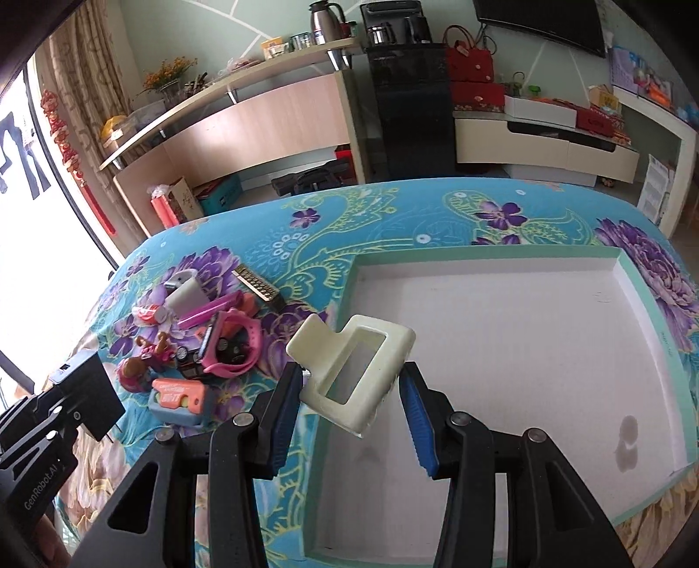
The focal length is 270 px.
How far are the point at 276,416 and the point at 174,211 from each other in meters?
1.480

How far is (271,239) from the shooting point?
329 mm

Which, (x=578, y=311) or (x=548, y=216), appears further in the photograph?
(x=548, y=216)

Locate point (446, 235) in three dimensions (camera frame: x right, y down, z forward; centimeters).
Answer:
(10.5, -6.9, 26.7)

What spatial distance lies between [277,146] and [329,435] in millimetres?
1479

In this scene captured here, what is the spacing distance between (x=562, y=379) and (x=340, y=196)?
337mm

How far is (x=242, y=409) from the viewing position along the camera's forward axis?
0.189m

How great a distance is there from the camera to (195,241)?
394 millimetres

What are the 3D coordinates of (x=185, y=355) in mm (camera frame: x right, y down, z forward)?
(-142, 47, 198)

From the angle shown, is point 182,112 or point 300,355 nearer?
point 300,355

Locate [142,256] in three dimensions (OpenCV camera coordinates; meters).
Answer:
(-0.424, -0.091, 0.427)

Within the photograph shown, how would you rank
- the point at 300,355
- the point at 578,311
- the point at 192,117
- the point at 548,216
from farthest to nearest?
the point at 192,117 → the point at 548,216 → the point at 578,311 → the point at 300,355

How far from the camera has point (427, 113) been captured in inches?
35.75

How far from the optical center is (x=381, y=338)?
12.0 centimetres

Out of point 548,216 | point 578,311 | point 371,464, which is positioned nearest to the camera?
point 371,464

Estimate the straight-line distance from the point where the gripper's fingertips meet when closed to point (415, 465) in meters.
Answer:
0.077

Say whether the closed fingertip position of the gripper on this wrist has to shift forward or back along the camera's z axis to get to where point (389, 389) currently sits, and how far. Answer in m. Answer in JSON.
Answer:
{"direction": "back", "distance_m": 0.023}

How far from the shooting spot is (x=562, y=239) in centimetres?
22.8

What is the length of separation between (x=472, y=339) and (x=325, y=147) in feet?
4.503

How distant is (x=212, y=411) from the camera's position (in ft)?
0.617

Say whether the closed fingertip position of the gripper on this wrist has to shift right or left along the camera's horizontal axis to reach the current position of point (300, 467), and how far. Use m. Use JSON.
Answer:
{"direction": "left", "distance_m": 0.033}

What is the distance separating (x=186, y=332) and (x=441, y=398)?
0.923 ft

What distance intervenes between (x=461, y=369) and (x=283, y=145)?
1.454 metres

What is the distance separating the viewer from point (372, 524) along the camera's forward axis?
0.118 m

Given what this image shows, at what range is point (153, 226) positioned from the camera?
1.195 metres

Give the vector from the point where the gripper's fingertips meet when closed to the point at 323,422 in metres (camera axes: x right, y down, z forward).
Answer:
(-0.016, 0.038, 0.021)

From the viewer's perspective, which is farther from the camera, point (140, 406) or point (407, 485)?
point (140, 406)
